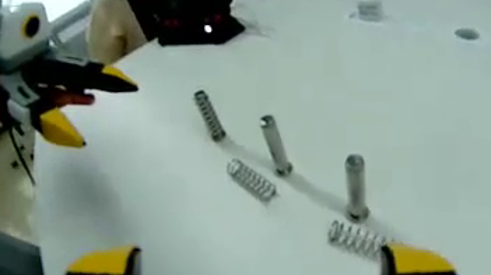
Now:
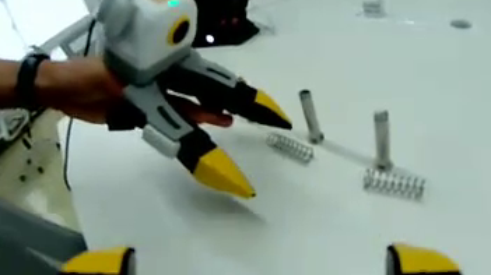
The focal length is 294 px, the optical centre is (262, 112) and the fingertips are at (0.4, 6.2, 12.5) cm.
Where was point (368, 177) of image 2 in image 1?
[337, 230]
